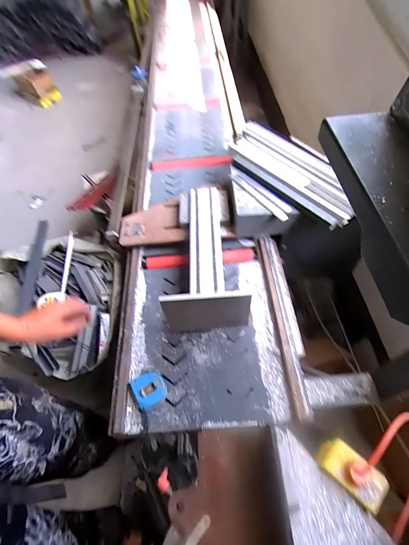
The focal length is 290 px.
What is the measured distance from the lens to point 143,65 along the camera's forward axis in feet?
5.392

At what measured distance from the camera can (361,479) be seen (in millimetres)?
487

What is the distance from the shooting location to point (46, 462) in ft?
1.857

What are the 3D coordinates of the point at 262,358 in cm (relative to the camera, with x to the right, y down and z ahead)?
(13.0, 19.4, 65.3)

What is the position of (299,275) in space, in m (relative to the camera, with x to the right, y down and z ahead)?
(0.330, 0.011, 1.015)

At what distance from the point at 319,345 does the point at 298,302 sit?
0.687 ft

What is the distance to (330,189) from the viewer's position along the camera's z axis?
74.6 cm

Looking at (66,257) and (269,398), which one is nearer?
(269,398)

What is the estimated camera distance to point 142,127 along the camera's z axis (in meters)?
1.223

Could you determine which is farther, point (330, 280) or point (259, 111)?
point (259, 111)

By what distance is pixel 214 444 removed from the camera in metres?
0.566

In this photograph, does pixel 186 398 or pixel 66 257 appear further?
pixel 66 257

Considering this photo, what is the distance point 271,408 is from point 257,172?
1.958 ft

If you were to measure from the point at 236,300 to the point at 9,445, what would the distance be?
448mm

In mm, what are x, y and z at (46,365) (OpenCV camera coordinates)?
(-416, 244, 764)

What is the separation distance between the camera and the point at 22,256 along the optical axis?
918 millimetres

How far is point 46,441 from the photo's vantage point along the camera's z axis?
56.2 cm

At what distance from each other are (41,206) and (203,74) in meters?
1.486

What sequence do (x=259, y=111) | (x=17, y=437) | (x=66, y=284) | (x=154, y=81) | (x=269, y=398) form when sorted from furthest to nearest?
(x=259, y=111), (x=154, y=81), (x=66, y=284), (x=269, y=398), (x=17, y=437)

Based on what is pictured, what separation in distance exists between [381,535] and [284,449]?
0.187m

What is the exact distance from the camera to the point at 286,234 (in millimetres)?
811

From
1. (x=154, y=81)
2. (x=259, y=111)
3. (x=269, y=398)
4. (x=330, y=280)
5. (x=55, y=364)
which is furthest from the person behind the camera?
(x=259, y=111)

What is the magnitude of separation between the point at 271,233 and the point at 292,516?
61.5 centimetres
